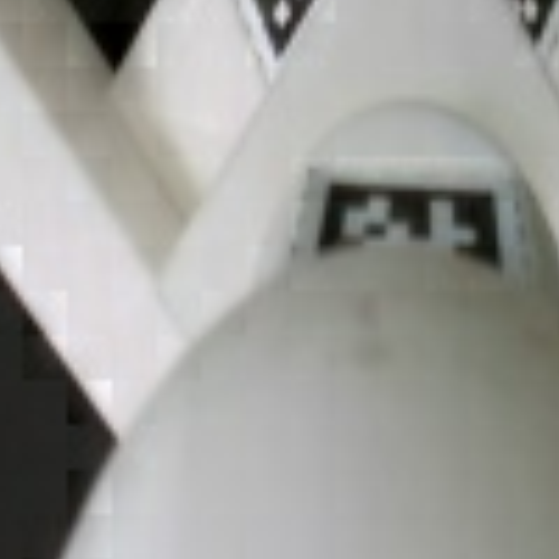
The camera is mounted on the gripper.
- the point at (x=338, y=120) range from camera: 13.0 centimetres
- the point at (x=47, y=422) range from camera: 21.7 centimetres
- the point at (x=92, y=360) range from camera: 17.5 centimetres
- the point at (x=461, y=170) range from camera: 9.4 centimetres
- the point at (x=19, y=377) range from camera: 21.5 centimetres
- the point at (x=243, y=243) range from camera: 13.6 centimetres
